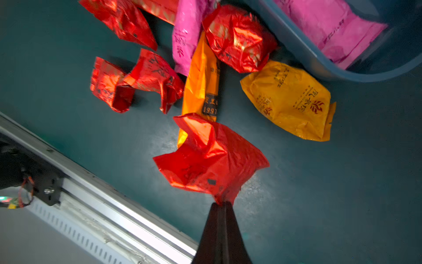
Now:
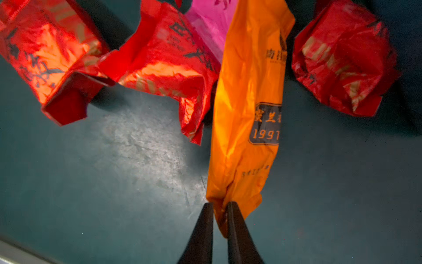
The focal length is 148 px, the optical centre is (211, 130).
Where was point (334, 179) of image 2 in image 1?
[273, 130]
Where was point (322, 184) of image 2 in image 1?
[264, 134]
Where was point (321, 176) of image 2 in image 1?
[261, 129]
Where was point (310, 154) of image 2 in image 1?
[249, 115]
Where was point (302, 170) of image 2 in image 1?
[246, 127]
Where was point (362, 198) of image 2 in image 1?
[302, 142]
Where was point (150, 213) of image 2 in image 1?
hidden
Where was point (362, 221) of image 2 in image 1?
[307, 161]
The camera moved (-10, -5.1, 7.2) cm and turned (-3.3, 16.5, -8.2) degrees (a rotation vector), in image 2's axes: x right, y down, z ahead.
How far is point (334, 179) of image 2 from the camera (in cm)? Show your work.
Same point in image 1: (273, 130)
Lens distortion: small
Corrected for the turn = (273, 130) rotated by (3.3, -16.5, 8.2) degrees = (227, 127)
Parallax in x = 227 - 334 = -107 px
Pixels from centre = 227 - 211 = 16 px
Depth = (focal length * move right - pixels from centre * move ahead) / parallax = (148 * (-10) - 16 * 7.2) / (-107) = (-1480 - 115.2) / (-107) = -1595.2 / (-107) = 14.9 cm
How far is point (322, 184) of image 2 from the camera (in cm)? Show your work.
Same point in image 1: (264, 134)
Lens distortion: small
Corrected for the turn = (264, 134) rotated by (3.3, -16.5, 8.2) degrees = (219, 130)
Parallax in x = 219 - 322 = -103 px
Pixels from centre = 219 - 211 = 8 px
Depth = (focal length * move right - pixels from centre * move ahead) / parallax = (148 * (-10) - 8 * 7.2) / (-103) = (-1480 - 57.6) / (-103) = -1537.6 / (-103) = 14.9 cm
